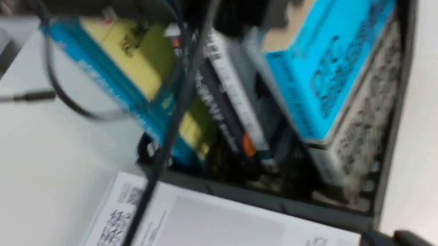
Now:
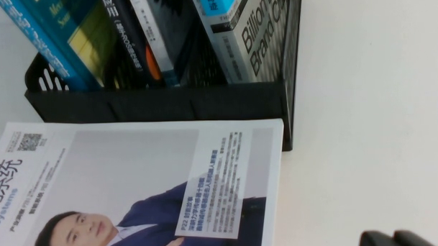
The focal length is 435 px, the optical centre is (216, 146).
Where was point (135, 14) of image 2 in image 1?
[238, 115]
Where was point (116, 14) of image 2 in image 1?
[221, 119]
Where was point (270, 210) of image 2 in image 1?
out of view
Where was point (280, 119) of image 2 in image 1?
hidden
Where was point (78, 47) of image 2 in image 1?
[184, 129]
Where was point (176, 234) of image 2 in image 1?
out of view
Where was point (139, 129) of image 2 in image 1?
[231, 208]
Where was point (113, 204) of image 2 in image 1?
out of view
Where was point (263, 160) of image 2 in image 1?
out of view
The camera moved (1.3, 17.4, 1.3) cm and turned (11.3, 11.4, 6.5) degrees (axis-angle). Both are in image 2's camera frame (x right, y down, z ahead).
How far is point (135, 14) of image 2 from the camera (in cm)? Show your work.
In image 1: (238, 115)
Lens distortion: small
Corrected for the turn = (238, 115) rotated by (-11.3, -11.4, -6.5) degrees = (152, 204)
Shift in y = 204 − 14 = 190 px
Pixels from centre = 204 − 146 = 58 px
Depth = (focal length × move down − pixels from centre × move ahead) / shift = (435 × 17.4 − 58 × 1.3) / 190 = (7569 − 75.4) / 190 = 7493.6 / 190 = 39.4 cm
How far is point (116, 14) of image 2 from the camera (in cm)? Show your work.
In image 1: (221, 119)
Lens distortion: small
Corrected for the turn = (221, 119) rotated by (-11.3, -11.4, -6.5) degrees = (135, 210)
Shift in y = 210 − 14 = 196 px
Pixels from centre = 210 − 146 = 64 px
Depth = (focal length × move down − pixels from centre × move ahead) / shift = (435 × 17.4 − 64 × 1.3) / 196 = (7569 − 83.2) / 196 = 7485.8 / 196 = 38.2 cm
